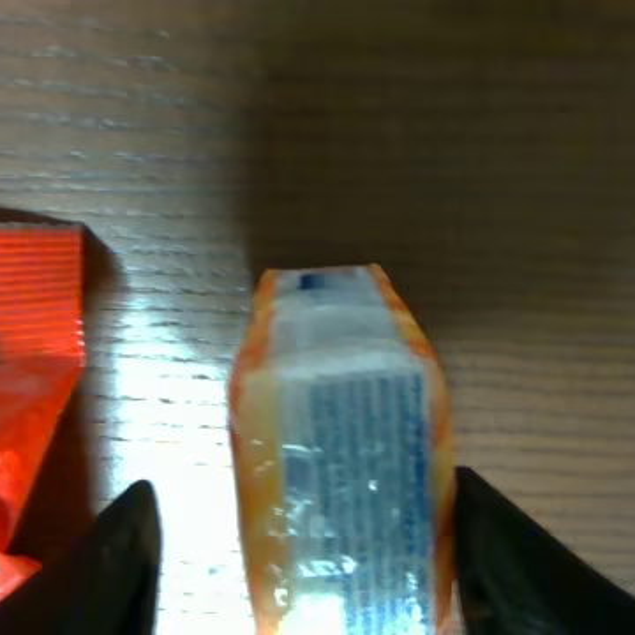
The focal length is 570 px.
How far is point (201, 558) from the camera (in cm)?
13.8
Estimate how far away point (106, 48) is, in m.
0.104
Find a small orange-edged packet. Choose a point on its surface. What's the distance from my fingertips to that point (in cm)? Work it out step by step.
Where the fingertips would meet: pixel (290, 525), depth ≈ 9.5 cm
Small orange-edged packet: pixel (341, 434), depth ≈ 7.2 cm
Forward = object depth - fingertip depth = 7.2 - 9.5 = -2.3 cm
Right of the fingertips ≈ 0.6 cm
Down from the fingertips ≈ -2.0 cm
Total distance = √(forward² + right² + down²) = √((-2.3)² + 0.6² + (-2.0)²) = 3.1 cm
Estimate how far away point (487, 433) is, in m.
0.131
